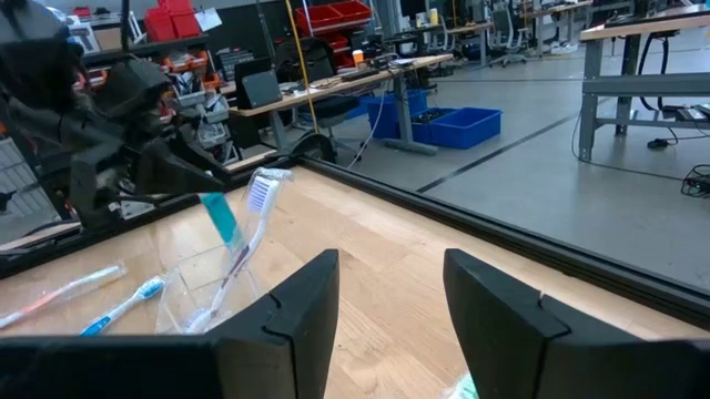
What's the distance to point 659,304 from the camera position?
About 26.3 centimetres
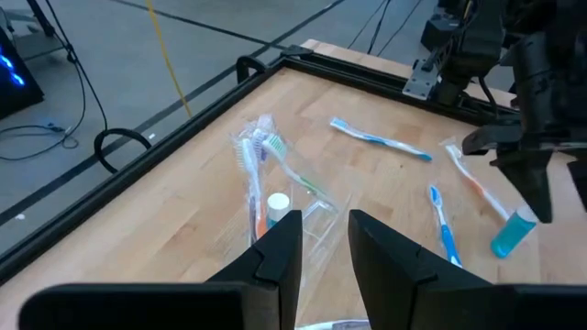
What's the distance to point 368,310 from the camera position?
About 8.6 centimetres
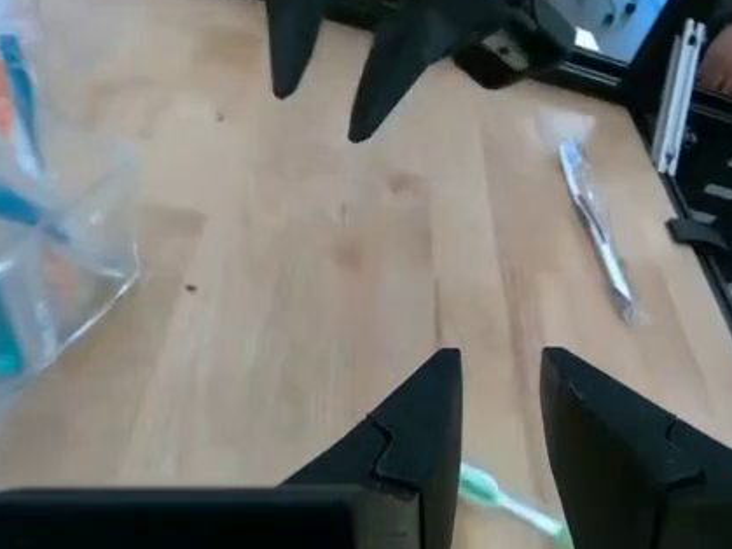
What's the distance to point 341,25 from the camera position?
About 53.7 centimetres
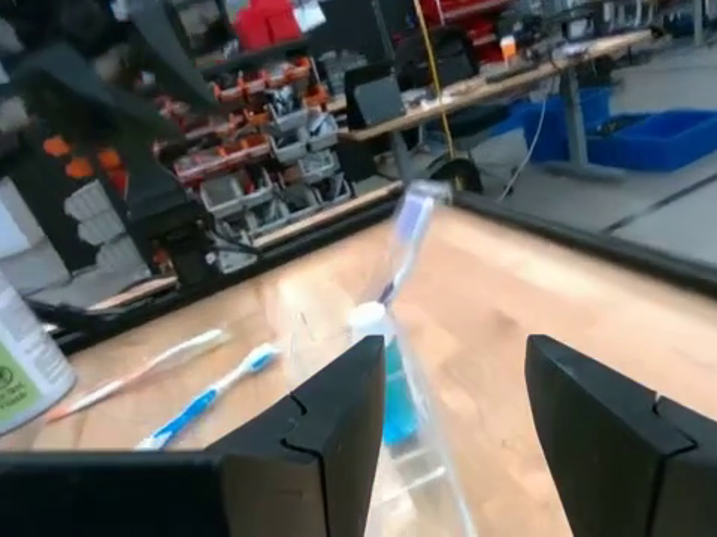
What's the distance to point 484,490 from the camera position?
About 26.1 centimetres
